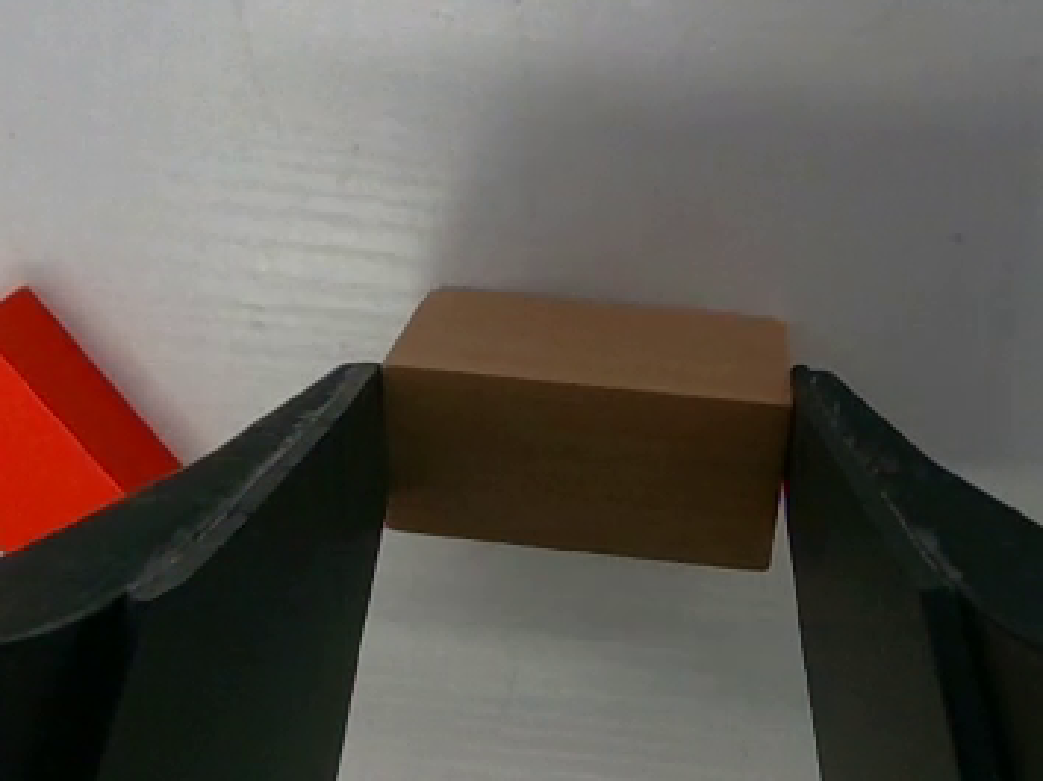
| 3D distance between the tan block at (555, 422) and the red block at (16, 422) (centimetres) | 8 |
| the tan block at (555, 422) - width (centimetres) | 3 |
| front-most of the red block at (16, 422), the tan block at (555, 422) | tan block |
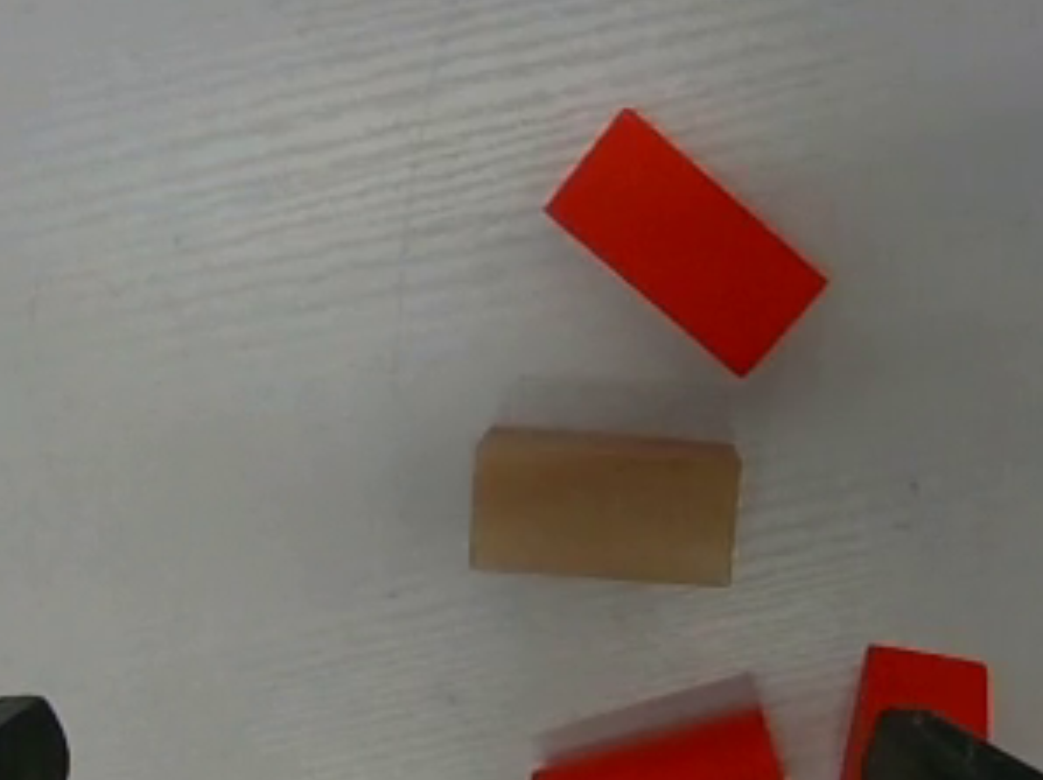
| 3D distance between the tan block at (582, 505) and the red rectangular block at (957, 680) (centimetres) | 9 |
